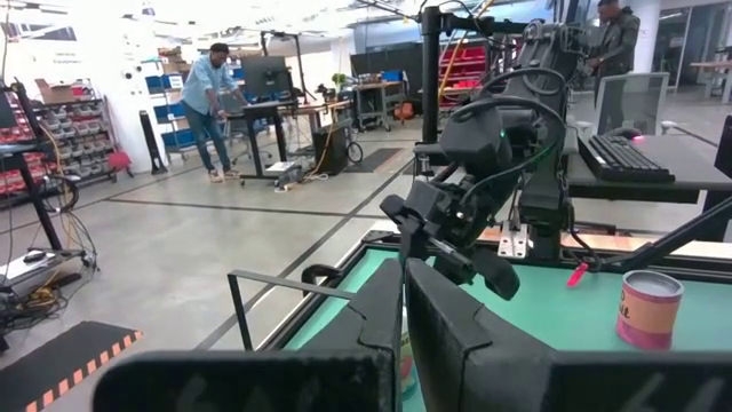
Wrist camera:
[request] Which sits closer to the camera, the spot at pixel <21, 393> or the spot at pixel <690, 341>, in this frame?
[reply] the spot at pixel <690, 341>
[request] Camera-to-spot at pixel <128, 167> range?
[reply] 5.5m
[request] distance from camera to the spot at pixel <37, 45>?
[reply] 4.8m
